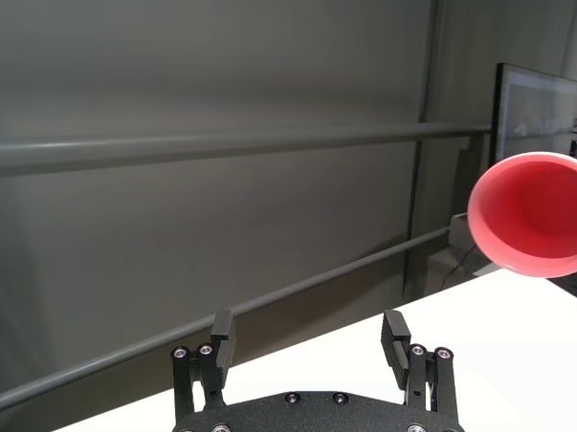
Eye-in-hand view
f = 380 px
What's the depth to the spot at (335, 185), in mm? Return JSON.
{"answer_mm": 1112}
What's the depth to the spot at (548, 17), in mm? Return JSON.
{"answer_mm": 1706}
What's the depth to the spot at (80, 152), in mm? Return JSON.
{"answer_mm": 498}
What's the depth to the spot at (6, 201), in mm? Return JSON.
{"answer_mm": 637}
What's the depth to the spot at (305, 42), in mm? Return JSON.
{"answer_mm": 929}
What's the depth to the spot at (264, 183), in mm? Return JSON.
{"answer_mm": 946}
